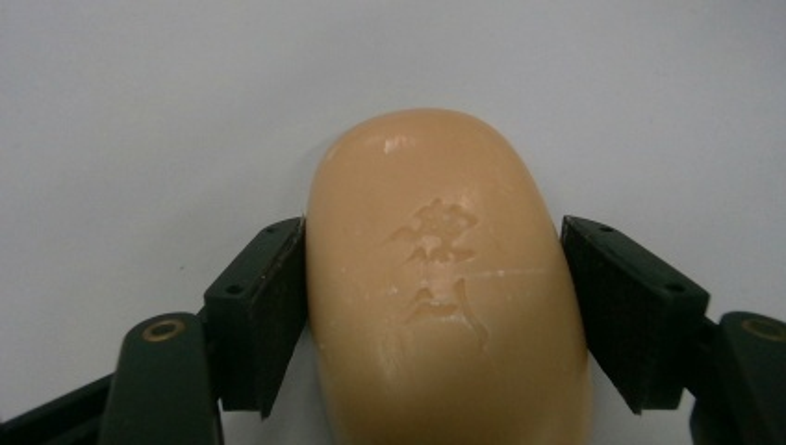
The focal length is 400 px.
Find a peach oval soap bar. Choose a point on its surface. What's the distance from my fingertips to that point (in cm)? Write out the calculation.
Where the fingertips would meet: pixel (429, 245), depth: about 11.2 cm
Peach oval soap bar: pixel (443, 308), depth: about 6.7 cm
Forward = object depth - fingertip depth = 6.7 - 11.2 = -4.5 cm
Right of the fingertips: about -0.2 cm
Down from the fingertips: about 0.8 cm
Total distance = sqrt(forward^2 + right^2 + down^2) = sqrt((-4.5)^2 + (-0.2)^2 + 0.8^2) = 4.6 cm
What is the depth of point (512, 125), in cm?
12.1
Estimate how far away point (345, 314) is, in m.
0.070
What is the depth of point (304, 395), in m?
0.095
